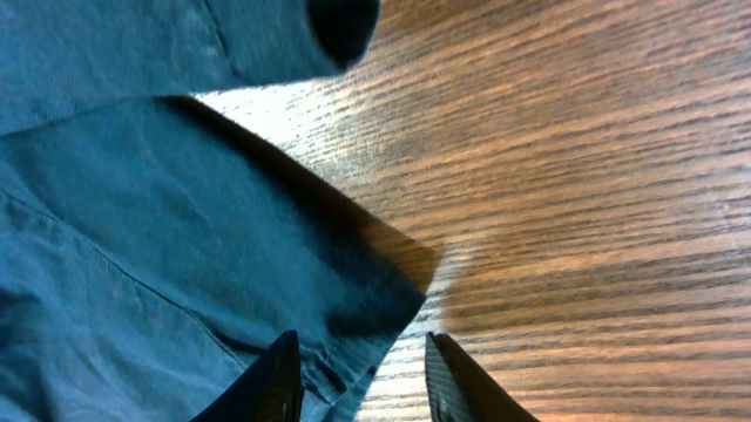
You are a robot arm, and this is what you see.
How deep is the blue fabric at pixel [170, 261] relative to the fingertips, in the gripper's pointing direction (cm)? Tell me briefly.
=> Something like 2.5 centimetres.
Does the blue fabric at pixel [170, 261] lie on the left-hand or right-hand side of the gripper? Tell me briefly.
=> Left!
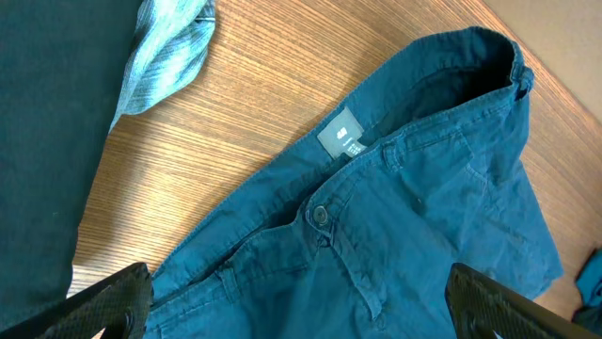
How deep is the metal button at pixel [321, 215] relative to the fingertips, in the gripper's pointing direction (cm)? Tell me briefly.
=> Something like 12.7 centimetres.
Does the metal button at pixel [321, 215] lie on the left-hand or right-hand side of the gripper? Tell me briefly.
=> Right!
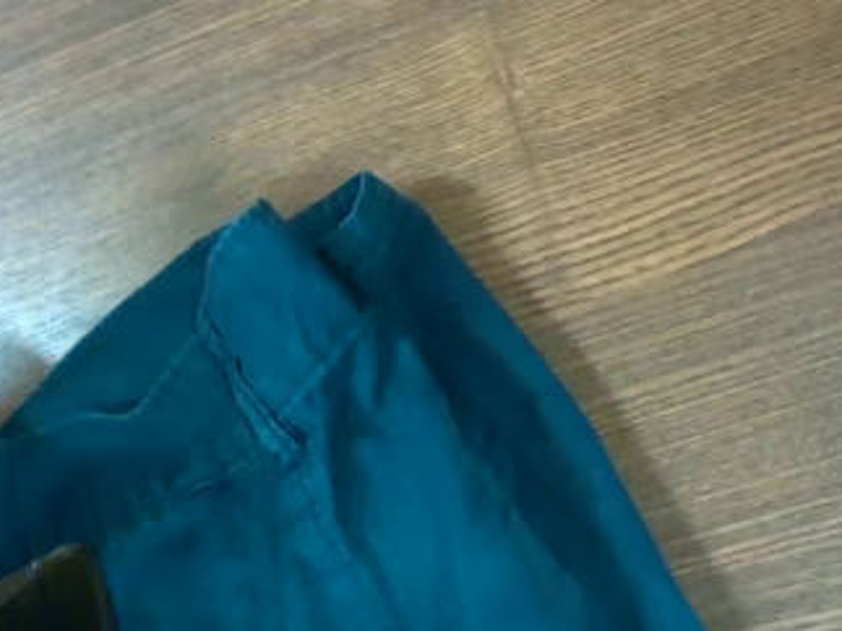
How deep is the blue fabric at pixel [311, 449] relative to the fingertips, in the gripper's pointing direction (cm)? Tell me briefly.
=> Something like 12.9 centimetres.
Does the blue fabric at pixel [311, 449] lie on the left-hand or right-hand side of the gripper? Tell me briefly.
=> Left!
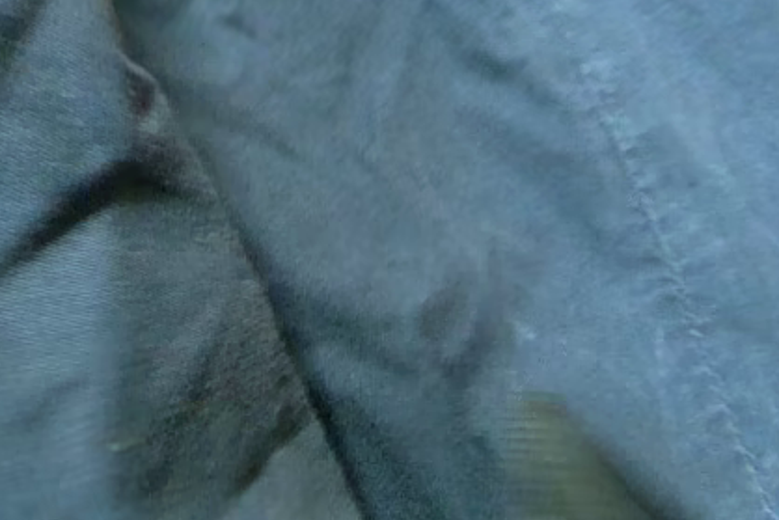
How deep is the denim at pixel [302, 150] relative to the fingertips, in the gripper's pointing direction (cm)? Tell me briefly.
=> Something like 3.8 centimetres.
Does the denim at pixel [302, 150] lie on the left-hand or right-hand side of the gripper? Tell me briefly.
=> Left!
